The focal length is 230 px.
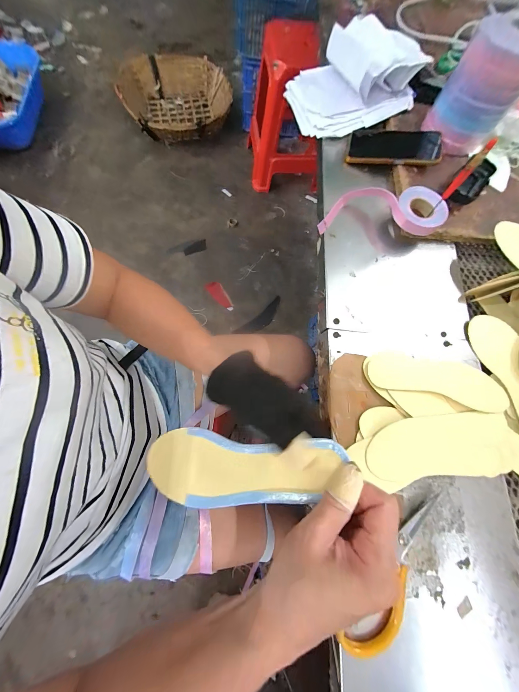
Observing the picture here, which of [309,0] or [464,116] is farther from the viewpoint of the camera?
[309,0]

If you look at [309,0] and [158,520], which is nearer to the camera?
[158,520]

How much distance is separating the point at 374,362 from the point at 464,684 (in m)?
0.356

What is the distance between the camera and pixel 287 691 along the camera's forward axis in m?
0.779

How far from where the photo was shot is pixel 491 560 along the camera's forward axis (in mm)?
283

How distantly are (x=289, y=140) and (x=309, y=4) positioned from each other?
484mm

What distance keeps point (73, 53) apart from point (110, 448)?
2.561 m

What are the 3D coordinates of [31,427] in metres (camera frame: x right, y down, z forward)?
(-0.150, 0.054, 0.155)

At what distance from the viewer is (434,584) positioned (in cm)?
27.2

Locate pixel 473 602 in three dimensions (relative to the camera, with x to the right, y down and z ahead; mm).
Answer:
(246, 296, 271)

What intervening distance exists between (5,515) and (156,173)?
69.37 inches

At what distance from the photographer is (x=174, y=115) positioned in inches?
56.67

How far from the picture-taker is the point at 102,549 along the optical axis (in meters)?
0.329

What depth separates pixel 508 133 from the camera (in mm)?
452

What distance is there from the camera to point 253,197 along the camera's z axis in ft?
4.423

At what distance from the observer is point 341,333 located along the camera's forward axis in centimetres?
35.8

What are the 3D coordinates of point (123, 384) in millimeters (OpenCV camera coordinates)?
(-182, 52, 315)

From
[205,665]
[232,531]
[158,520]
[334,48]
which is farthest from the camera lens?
[334,48]

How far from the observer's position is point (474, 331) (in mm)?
367

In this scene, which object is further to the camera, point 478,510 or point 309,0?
point 309,0

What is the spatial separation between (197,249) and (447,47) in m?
1.012

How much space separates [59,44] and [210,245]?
177.9cm

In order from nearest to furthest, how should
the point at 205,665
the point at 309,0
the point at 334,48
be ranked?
the point at 205,665 → the point at 334,48 → the point at 309,0
